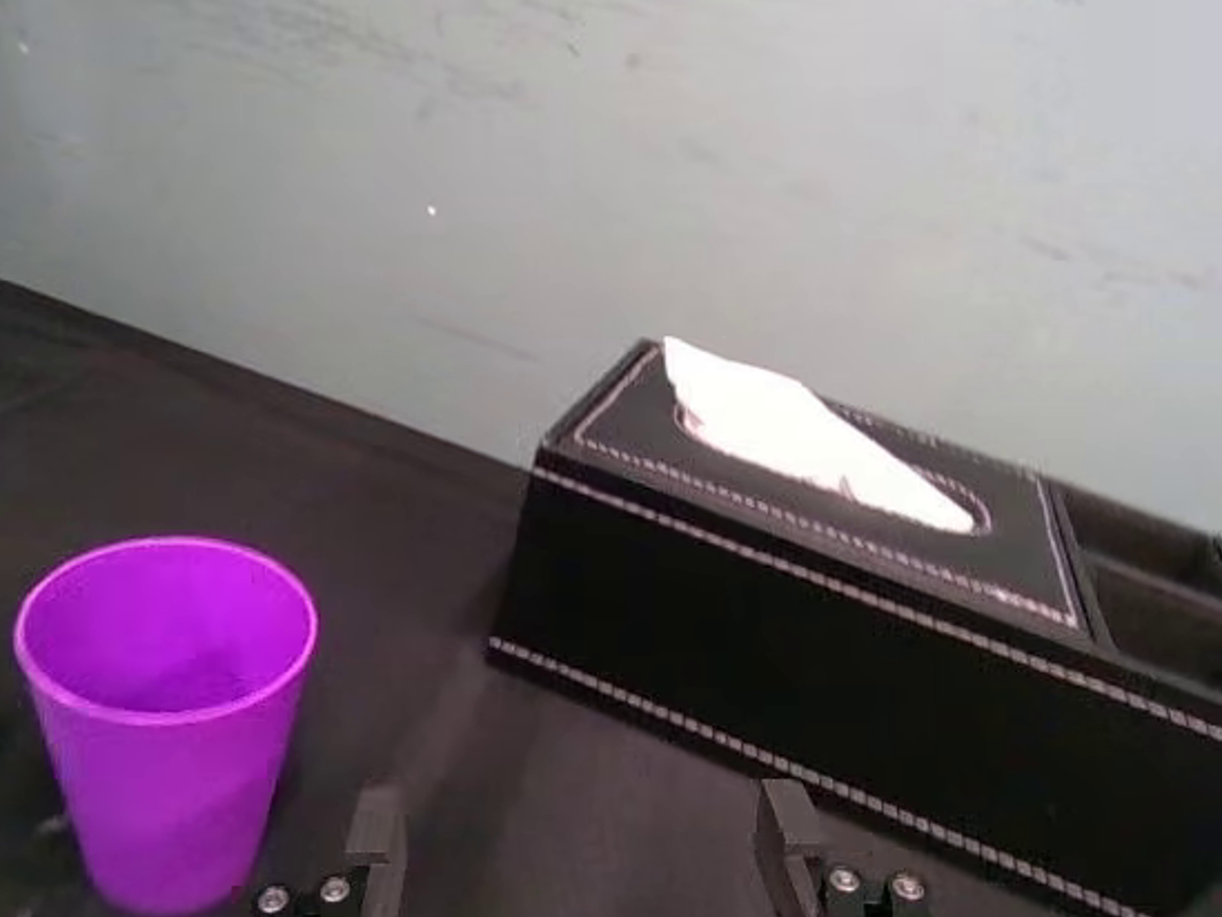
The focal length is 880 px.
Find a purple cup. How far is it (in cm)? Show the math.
Position in the image: (163, 646)
Endpoints: (135, 541), (246, 875)
Size in the image = √((246 - 135)² + (875 - 541)²) = 352 px
Physical size ≈ 9.2 cm
Depth = focal length · physical size / size in the image = 880 · 9.2 / 352 = 23.0 cm
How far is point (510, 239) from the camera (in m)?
0.666
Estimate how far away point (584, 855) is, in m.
0.267
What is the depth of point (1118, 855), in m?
0.268
